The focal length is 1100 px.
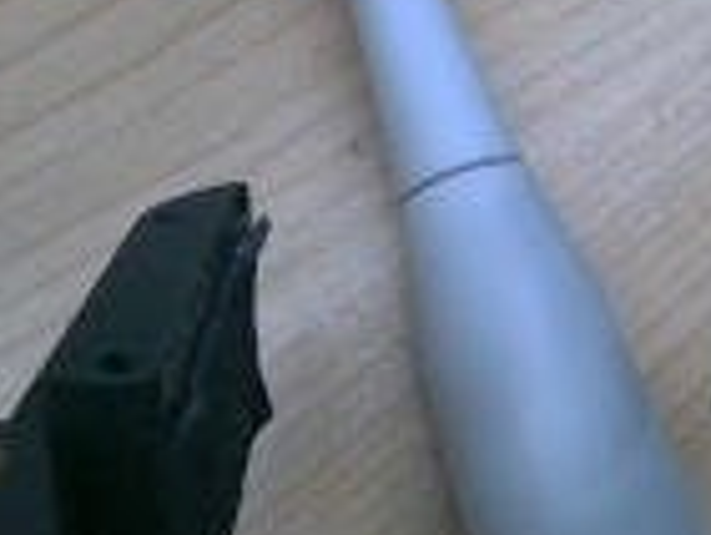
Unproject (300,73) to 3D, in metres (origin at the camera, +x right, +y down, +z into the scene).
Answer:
(-0.007, -0.026, 0.147)

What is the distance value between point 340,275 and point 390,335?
10 mm

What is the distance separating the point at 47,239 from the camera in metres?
0.14

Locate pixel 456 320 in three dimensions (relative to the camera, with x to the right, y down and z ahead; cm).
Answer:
(1.1, 0.6, 12.4)

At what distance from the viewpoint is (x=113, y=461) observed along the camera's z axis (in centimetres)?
7.3

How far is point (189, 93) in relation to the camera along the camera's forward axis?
0.482 ft

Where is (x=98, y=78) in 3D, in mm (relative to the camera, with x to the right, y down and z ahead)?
(-35, -26, 148)

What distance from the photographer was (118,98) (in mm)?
147

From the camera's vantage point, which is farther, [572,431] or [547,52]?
[547,52]

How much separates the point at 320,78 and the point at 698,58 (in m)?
0.05

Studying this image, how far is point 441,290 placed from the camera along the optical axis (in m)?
0.12

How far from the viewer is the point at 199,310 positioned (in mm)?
83

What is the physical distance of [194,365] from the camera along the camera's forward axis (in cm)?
7.9

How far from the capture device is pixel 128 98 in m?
0.15

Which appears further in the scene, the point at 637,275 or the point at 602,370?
the point at 637,275

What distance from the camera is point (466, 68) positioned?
13.3cm

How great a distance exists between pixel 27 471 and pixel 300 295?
0.07m

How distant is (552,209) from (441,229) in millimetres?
14

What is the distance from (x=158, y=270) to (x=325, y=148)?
0.06 metres
